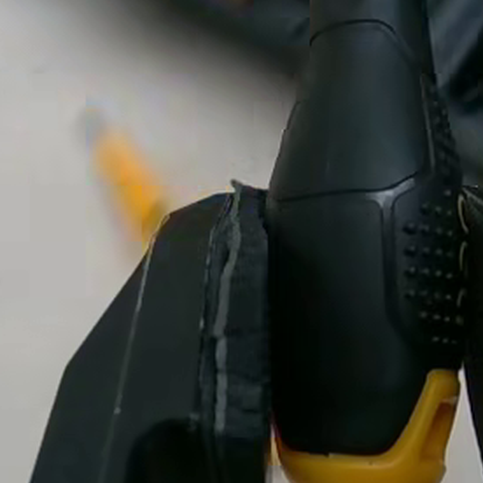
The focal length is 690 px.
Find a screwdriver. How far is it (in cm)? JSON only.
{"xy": [366, 238], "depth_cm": 7.9}
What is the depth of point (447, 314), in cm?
8.0
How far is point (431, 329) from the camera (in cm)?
7.8
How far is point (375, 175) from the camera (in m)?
0.08
